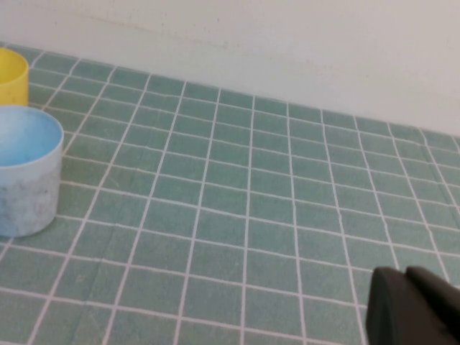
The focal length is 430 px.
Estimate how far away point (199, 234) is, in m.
0.41
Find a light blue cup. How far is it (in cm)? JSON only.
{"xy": [25, 169], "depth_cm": 31.1}
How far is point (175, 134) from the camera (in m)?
0.52
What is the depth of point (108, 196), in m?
0.42
